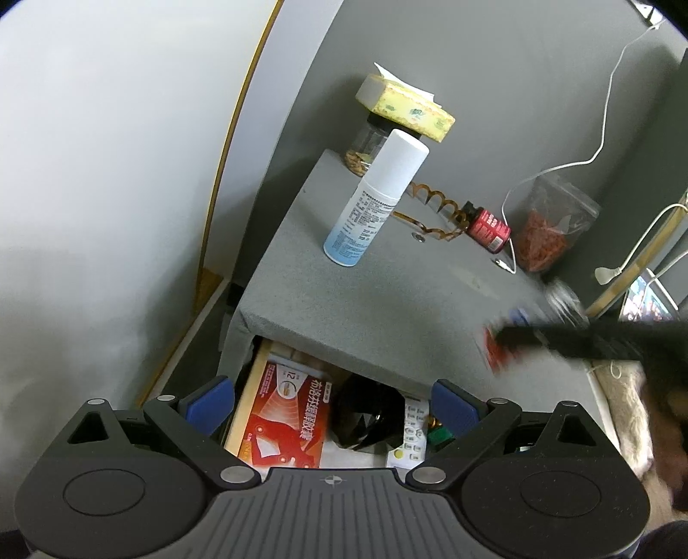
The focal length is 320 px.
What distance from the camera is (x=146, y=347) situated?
0.38m

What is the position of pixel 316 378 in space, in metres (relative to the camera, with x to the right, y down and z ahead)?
(-0.026, 0.080, 0.308)

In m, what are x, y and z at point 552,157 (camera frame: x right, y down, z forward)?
(0.361, -0.241, 0.426)

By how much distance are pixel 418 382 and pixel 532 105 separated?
48.1 centimetres

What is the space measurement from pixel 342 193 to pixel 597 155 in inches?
18.65

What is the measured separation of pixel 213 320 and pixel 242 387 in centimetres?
40.2

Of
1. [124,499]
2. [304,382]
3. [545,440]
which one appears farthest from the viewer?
[304,382]

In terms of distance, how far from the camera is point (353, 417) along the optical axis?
27.7 cm

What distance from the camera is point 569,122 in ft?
1.24

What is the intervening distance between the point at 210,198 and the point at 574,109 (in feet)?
1.98

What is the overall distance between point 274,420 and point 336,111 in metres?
0.45

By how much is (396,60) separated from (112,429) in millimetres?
532

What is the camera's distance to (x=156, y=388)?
1.436ft

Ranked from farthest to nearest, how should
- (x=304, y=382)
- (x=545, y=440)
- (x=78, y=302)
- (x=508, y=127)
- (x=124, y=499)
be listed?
(x=508, y=127)
(x=304, y=382)
(x=78, y=302)
(x=545, y=440)
(x=124, y=499)

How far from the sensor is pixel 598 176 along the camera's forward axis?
16.06 inches

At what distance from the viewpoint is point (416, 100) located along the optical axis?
1.166ft

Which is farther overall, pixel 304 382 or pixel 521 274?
pixel 521 274

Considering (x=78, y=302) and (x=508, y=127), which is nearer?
(x=78, y=302)

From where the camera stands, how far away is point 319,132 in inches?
18.84

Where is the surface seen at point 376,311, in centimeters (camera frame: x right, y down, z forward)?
(2.6, 1.1, 24.8)

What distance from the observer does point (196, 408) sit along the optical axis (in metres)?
0.09

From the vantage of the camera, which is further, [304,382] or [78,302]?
[304,382]

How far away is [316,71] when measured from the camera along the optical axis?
41.3 centimetres
